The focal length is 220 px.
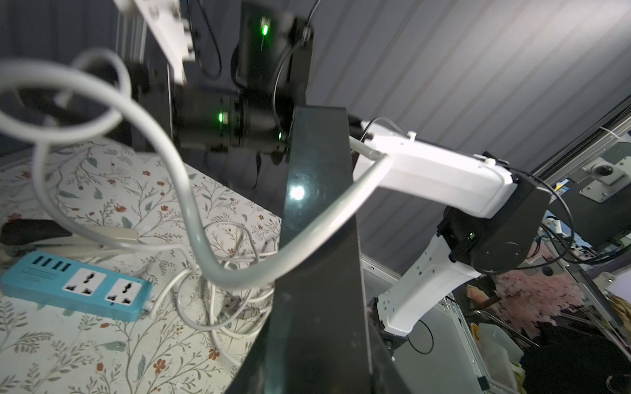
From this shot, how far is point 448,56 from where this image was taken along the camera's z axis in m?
0.469

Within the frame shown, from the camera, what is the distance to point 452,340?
72.4cm

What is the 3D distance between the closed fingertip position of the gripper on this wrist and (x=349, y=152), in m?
0.073

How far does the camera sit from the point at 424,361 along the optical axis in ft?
1.973

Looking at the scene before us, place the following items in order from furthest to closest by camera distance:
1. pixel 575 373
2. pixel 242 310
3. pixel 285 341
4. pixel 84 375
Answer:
pixel 575 373
pixel 242 310
pixel 84 375
pixel 285 341

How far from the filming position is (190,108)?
19.4cm

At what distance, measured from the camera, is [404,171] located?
0.247m

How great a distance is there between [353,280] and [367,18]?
0.537 meters

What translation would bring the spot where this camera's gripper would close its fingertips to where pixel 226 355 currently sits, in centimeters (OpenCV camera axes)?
(-14.7, 19.4, 26.9)

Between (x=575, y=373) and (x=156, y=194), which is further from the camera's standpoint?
(x=575, y=373)

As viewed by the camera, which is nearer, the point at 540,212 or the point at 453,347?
the point at 540,212

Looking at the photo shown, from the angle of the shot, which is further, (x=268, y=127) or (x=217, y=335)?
(x=217, y=335)

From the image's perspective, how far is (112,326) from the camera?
0.322 meters

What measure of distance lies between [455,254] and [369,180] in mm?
287

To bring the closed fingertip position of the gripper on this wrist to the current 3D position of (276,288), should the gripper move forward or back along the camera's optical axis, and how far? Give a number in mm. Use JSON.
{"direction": "back", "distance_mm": 25}

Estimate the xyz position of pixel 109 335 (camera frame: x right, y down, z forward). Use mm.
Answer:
(-293, 185, 314)

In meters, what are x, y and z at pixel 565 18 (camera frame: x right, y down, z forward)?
(0.477, -0.319, 0.422)

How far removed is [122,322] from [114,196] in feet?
0.798

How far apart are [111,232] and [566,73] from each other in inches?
36.22

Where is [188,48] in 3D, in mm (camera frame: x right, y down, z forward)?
(-118, -130, 206)

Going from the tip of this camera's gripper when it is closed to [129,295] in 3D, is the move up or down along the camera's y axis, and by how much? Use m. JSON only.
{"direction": "down", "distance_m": 0.088}

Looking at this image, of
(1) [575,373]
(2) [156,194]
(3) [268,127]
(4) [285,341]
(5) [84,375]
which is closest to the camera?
(4) [285,341]

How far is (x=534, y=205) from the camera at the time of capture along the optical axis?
0.238m

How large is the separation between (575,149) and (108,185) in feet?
3.449

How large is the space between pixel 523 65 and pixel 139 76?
66.6 cm

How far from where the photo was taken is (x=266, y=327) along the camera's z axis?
65mm

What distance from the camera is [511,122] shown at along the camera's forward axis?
52.0 cm
